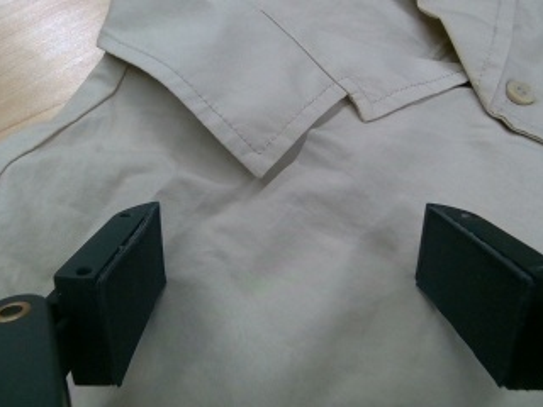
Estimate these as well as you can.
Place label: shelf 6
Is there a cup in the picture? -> No, there is no cup in view.
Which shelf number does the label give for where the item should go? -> Shelf 6
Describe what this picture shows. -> A beige garment lies on a light wooden surface, with two black gripper fingers reaching in over it from the left and right.
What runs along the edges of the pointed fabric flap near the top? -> A line of stitching
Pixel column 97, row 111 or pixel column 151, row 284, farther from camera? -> pixel column 97, row 111
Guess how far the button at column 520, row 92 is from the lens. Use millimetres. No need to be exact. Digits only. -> 131
